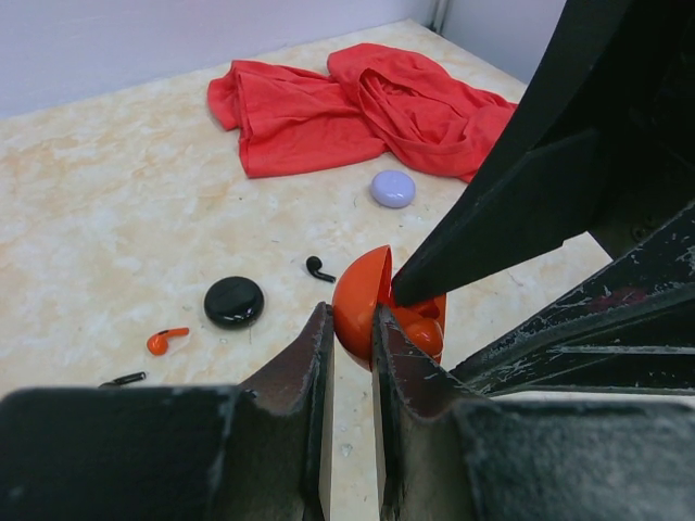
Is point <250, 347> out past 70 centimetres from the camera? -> No.
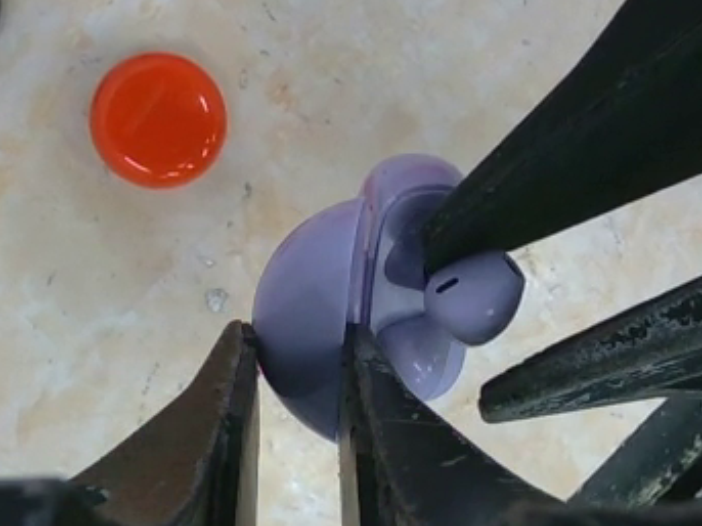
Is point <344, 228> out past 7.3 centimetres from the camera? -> Yes.
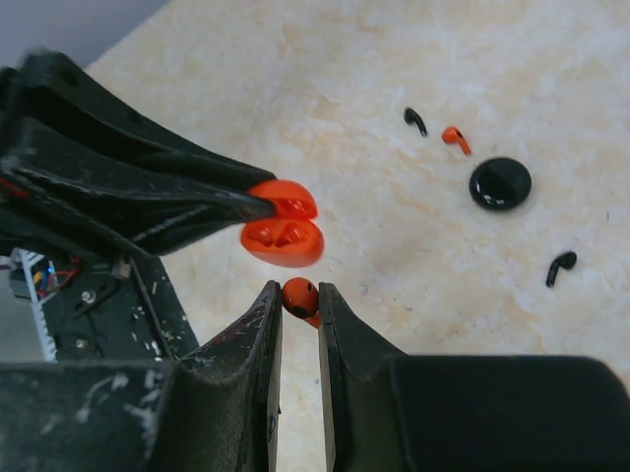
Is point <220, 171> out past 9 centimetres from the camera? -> Yes.
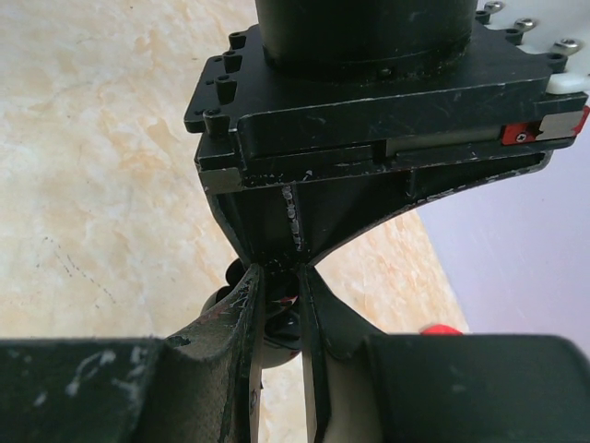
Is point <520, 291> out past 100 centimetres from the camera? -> No.
